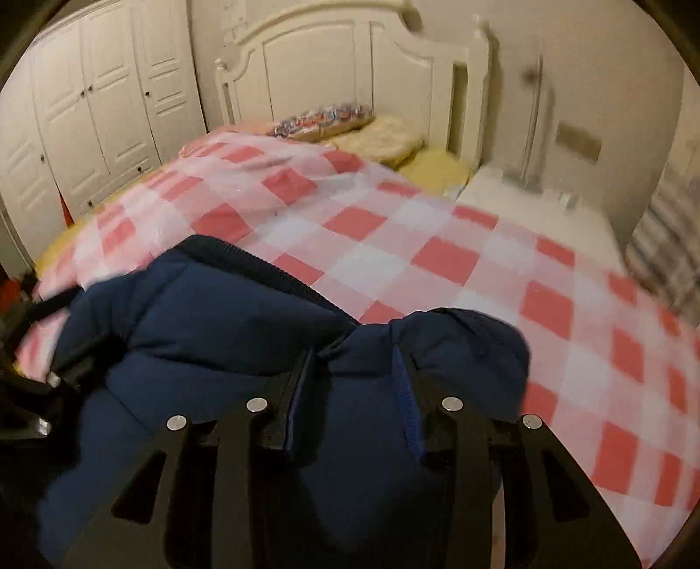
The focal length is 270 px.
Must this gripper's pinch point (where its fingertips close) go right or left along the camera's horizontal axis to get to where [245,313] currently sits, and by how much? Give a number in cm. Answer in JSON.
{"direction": "left", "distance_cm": 5.2}

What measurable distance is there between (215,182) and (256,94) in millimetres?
1222

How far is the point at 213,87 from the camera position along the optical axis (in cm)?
118.4

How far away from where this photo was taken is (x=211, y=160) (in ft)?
1.15

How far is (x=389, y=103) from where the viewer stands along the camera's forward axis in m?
0.84

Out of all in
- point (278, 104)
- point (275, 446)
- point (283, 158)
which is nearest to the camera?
point (275, 446)

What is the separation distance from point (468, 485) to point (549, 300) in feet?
0.78

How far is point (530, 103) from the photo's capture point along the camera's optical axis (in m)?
0.57

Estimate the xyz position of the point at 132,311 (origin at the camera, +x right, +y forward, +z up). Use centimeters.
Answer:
(-13.6, 12.7, -1.4)

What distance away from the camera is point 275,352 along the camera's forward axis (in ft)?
0.40

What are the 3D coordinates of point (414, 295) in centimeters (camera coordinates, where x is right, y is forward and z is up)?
(5.4, 22.6, -0.6)

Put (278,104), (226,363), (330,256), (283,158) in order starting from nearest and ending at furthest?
1. (226,363)
2. (330,256)
3. (283,158)
4. (278,104)

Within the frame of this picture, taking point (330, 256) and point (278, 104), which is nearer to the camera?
point (330, 256)

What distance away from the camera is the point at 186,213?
270mm

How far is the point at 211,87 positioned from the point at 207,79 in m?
0.08

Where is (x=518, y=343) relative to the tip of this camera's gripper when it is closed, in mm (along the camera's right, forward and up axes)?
(100, 9, 4)

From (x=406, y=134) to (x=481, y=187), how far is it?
324 mm

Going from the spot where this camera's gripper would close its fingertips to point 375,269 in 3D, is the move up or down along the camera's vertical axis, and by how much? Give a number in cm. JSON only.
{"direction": "up", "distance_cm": 5.4}

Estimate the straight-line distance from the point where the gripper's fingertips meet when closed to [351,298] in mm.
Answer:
103

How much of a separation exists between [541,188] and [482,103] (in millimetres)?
339

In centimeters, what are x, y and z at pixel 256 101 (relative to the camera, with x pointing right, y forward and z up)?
(-50.2, 112.4, 99.6)

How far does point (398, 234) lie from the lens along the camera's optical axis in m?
0.28

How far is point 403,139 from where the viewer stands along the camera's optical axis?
2.572ft

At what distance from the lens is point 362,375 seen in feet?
0.38

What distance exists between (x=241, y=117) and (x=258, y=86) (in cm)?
27.0

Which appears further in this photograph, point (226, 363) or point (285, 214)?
point (285, 214)

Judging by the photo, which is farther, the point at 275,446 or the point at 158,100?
the point at 158,100
